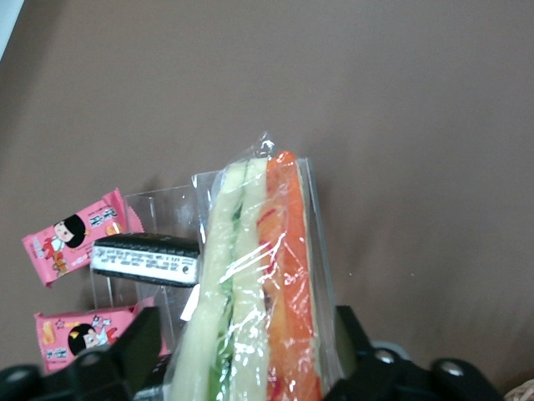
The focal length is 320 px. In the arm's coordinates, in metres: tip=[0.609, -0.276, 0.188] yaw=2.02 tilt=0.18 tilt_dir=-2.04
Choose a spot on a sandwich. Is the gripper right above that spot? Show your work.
Sandwich: at (254, 291)
Spot straight below the gripper: (250, 311)
Gap right in the image ~ 0.006 m
Gap up in the image ~ 0.016 m
Image right, in the arm's axes = (cos(yaw), sin(yaw)) = (cos(2.02), sin(2.02)) = (-0.434, 0.901)
Image up, in the arm's axes = (-sin(yaw), cos(yaw)) = (-0.901, -0.434)
Move = gap right * image right + gap up * image up = 0.006 * (-0.434, 0.901) + 0.016 * (-0.901, -0.434) = (-0.017, -0.002) m
New position = tip + move = (0.609, -0.276) + (-0.017, -0.002) = (0.592, -0.278) m
Distance to move = sqrt((-0.017)**2 + (-0.002)**2) = 0.017 m
Lined up (within 0.02 m)? 0.017 < 0.02, so yes
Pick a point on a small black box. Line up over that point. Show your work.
Small black box: at (145, 258)
Spot straight below the gripper: (250, 311)
Gap right in the image ~ -0.082 m
Gap up in the image ~ 0.017 m
Image right, in the arm's axes = (cos(yaw), sin(yaw)) = (cos(2.02), sin(2.02)) = (-0.434, 0.901)
Image up, in the arm's axes = (-sin(yaw), cos(yaw)) = (-0.901, -0.434)
Move = gap right * image right + gap up * image up = -0.082 * (-0.434, 0.901) + 0.017 * (-0.901, -0.434) = (0.020, -0.081) m
New position = tip + move = (0.609, -0.276) + (0.020, -0.081) = (0.629, -0.357) m
Distance to move = sqrt(0.020**2 + (-0.081)**2) = 0.083 m
Lined up already (within 0.02 m)? 0.083 >= 0.02, so no
